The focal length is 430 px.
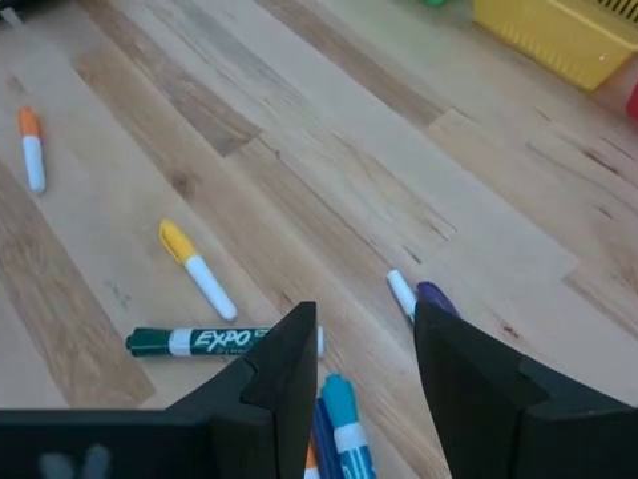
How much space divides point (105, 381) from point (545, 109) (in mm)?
380

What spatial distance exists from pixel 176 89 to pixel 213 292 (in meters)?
0.20

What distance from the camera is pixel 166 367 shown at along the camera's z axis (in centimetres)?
27.0

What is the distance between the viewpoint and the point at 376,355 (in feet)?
0.88

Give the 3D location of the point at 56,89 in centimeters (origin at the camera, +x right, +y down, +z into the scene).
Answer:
(-23.2, -13.2, 38.2)

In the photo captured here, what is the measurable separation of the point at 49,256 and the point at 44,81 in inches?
7.07

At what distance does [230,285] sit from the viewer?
0.960 ft

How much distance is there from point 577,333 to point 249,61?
1.096 feet

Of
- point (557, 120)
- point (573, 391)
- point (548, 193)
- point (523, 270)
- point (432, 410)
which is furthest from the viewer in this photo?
point (557, 120)

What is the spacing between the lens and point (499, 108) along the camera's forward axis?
349 mm

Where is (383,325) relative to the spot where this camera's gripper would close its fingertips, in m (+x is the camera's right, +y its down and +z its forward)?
(0.030, 0.036, 0.167)

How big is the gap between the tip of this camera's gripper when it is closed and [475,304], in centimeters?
19.4

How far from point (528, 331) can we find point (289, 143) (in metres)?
0.22

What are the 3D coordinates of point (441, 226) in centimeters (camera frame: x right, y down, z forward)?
(8.7, -0.9, 30.5)

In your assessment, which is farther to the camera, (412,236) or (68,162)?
(68,162)

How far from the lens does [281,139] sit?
34.6 centimetres

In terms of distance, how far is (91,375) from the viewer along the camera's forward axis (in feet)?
0.89

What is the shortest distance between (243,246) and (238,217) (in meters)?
0.03

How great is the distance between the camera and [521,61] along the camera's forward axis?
371mm

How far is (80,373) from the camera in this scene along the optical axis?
0.891 ft

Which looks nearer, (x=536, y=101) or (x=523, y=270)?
(x=523, y=270)

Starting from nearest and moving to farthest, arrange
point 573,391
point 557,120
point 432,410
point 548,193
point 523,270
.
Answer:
point 573,391 → point 432,410 → point 523,270 → point 548,193 → point 557,120

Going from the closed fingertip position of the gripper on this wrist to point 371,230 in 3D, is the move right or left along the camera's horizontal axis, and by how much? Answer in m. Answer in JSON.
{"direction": "right", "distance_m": 0.026}

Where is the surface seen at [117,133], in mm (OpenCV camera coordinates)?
(-166, -87, 356)

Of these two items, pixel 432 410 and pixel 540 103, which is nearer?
pixel 432 410

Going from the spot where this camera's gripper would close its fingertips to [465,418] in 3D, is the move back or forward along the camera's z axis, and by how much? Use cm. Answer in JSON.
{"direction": "back", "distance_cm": 3.4}

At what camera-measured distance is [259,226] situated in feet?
1.02
